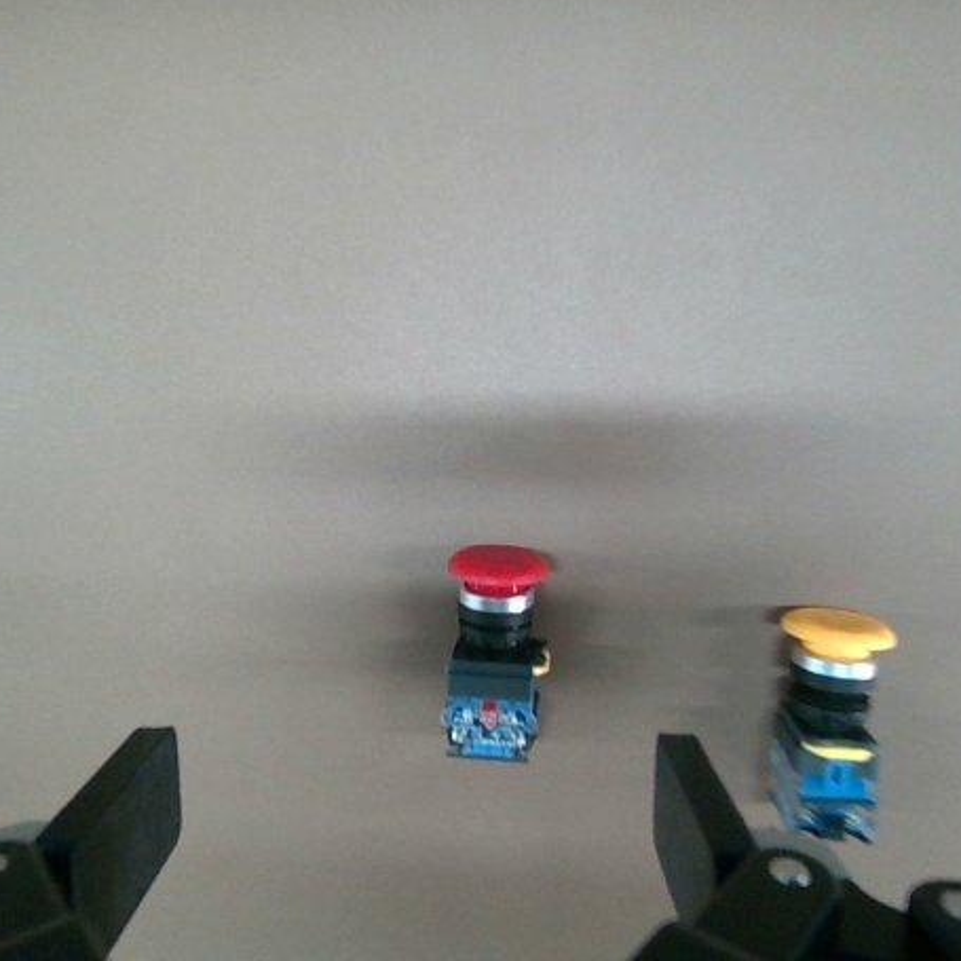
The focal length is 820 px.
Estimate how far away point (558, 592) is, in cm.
33.5
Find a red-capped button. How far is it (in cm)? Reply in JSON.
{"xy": [499, 571], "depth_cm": 30.4}
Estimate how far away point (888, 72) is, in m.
0.303
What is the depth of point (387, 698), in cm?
34.6
